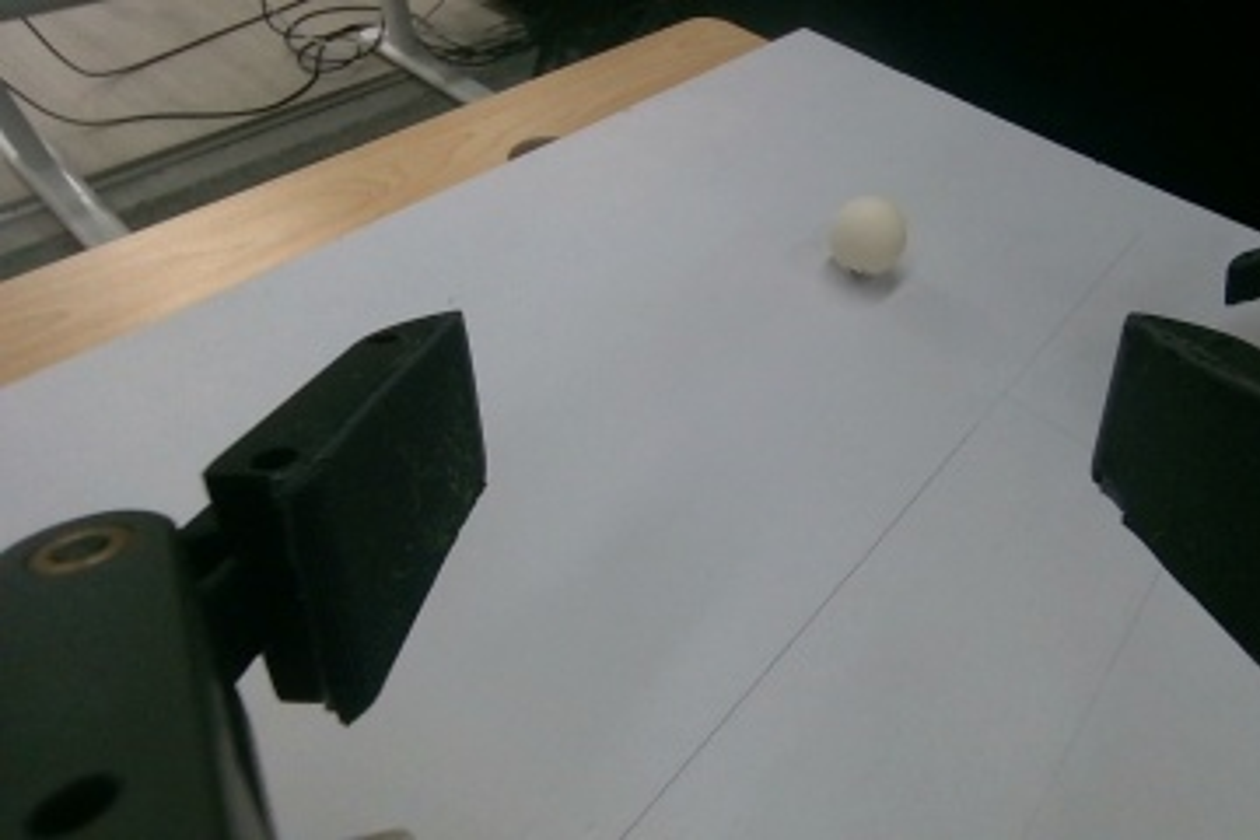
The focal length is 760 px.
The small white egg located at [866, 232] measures 3.7 cm across.
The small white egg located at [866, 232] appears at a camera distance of 37.7 cm.
